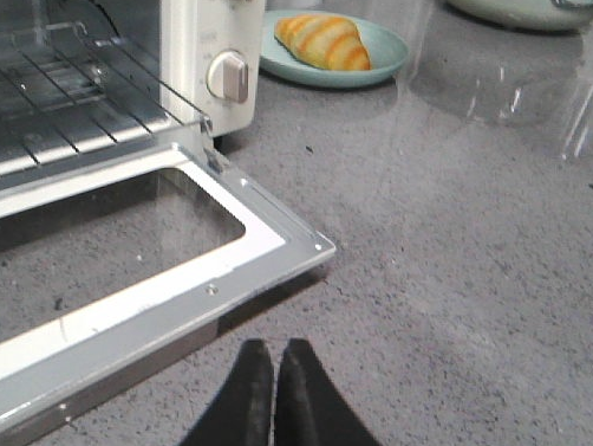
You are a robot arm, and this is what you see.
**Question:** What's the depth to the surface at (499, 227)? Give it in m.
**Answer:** 0.441 m

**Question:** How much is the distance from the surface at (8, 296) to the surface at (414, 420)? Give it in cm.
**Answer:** 23.3 cm

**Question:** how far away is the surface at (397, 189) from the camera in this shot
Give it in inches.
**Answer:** 18.5 in

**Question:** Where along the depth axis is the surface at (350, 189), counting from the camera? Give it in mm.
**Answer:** 462 mm

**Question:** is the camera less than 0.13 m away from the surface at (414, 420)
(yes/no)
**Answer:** no

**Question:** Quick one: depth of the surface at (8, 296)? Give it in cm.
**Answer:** 33.1 cm

